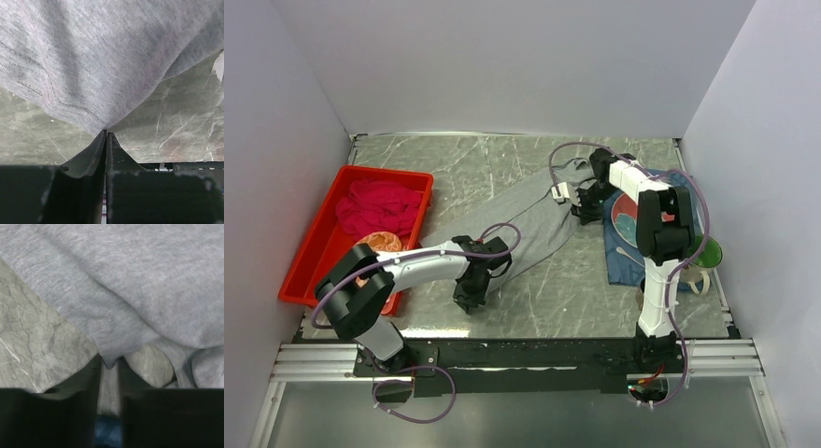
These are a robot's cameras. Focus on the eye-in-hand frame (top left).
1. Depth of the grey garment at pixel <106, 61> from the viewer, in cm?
It's roughly 10.2 cm from the lens.
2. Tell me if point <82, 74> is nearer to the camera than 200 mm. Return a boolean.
True
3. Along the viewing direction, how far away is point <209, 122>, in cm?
I'd say 13.5 cm.
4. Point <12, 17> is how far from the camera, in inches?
3.6 in, roughly.
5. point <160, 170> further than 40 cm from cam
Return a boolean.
False
